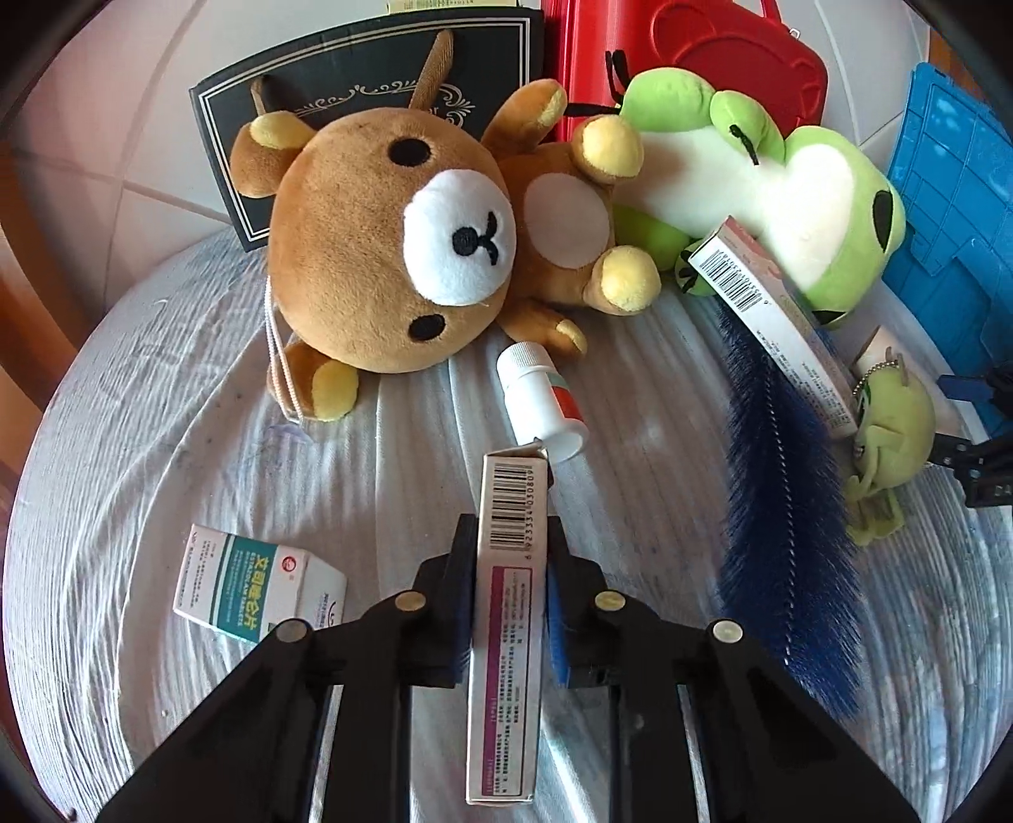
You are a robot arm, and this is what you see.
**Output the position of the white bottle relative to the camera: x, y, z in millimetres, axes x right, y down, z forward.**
(14, -11, 149)

